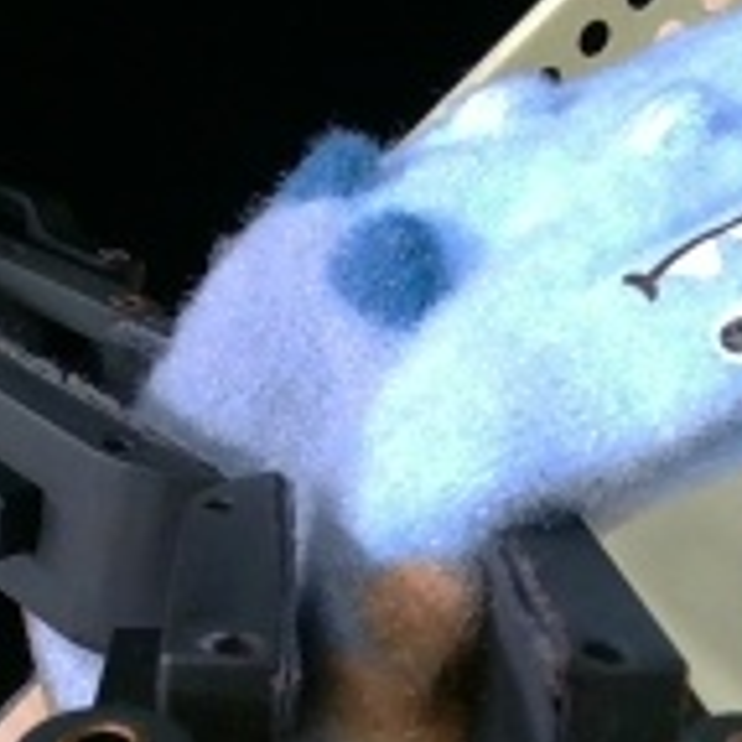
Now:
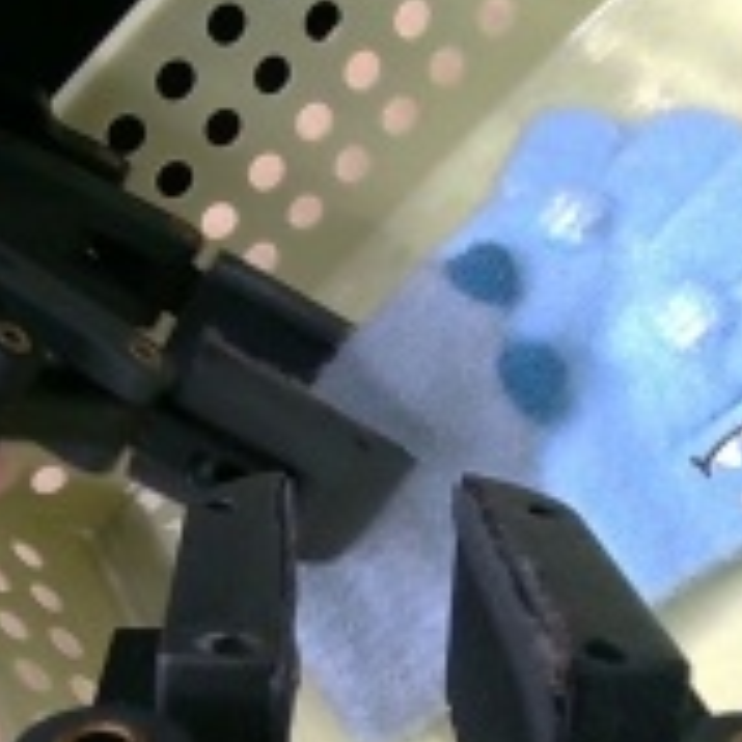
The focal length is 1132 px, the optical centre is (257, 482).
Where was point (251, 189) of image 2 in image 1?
hidden
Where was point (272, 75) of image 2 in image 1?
hidden
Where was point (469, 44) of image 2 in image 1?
hidden
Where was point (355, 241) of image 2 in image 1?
hidden
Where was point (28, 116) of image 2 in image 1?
moved
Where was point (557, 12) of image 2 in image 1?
hidden
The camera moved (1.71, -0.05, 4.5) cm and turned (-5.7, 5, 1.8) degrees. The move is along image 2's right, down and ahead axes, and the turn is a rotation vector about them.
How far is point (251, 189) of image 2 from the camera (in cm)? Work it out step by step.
Match in image 1: hidden, so can't triangulate
Depth by eye ≈ 25.6 cm
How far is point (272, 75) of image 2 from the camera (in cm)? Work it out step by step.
Match in image 1: hidden, so can't triangulate
Depth by eye ≈ 25.0 cm
